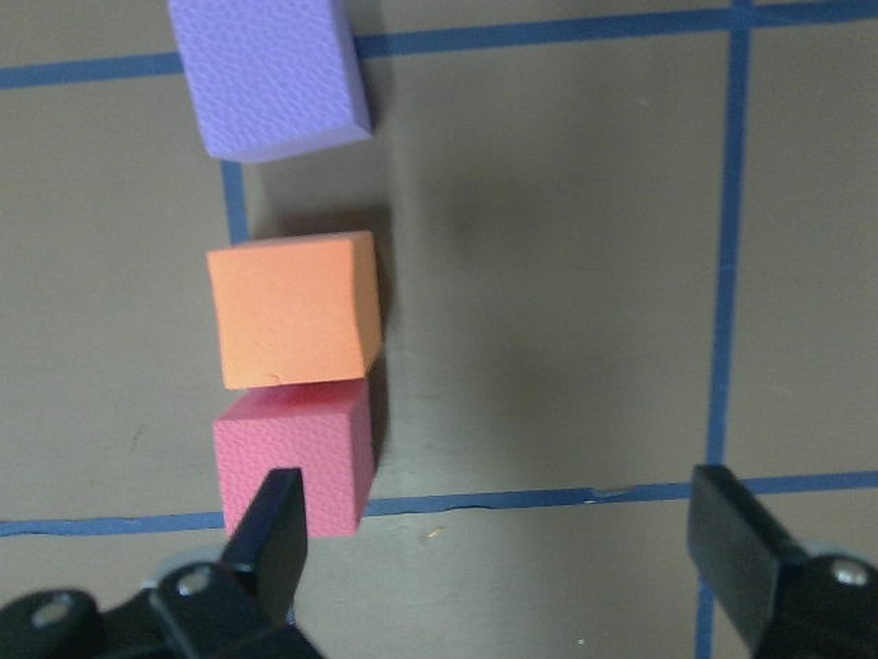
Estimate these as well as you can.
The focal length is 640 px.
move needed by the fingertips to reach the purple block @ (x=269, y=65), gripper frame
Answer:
left: 80 millimeters; up: 116 millimeters; forward: 101 millimeters
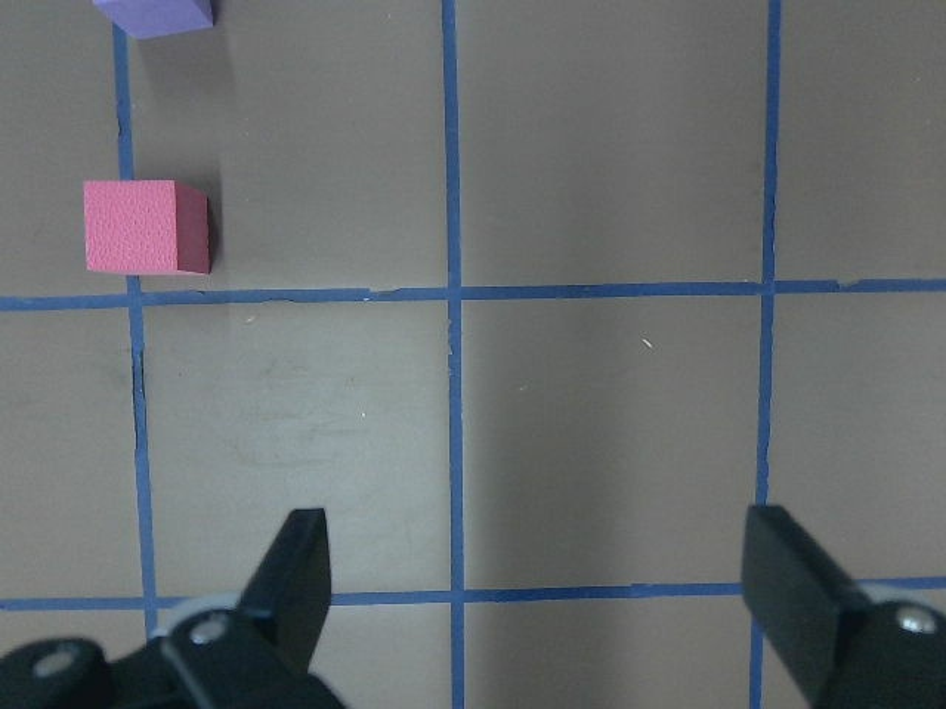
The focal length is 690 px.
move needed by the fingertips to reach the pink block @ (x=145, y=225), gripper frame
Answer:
left: 242 millimeters; up: 59 millimeters; forward: 309 millimeters
